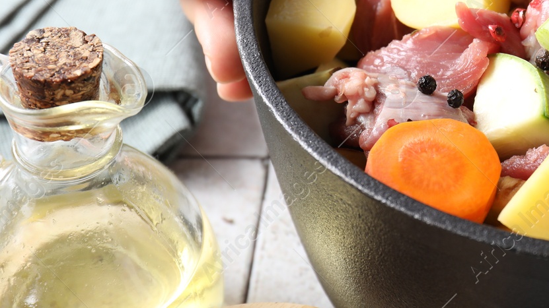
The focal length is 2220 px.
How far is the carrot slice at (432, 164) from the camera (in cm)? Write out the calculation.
Endpoints: (373, 145), (494, 194)
Real span ~ 3.7 cm
Apparent span = sqrt((494 - 373)**2 + (194 - 145)**2) = 131 px
Distance from the camera = focal length * real span / apparent span = 2220 * 3.7 / 131 = 62.7 cm
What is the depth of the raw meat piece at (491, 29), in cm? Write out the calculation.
Endpoints: (455, 4), (525, 57)
Real span ~ 2.6 cm
Apparent span = sqrt((525 - 455)**2 + (57 - 4)**2) = 88 px
Distance from the camera = focal length * real span / apparent span = 2220 * 2.6 / 88 = 65.6 cm
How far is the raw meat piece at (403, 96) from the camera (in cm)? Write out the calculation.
Endpoints: (332, 134), (495, 45)
Real span ~ 5.5 cm
Apparent span = sqrt((495 - 332)**2 + (134 - 45)**2) = 186 px
Distance from the camera = focal length * real span / apparent span = 2220 * 5.5 / 186 = 65.6 cm
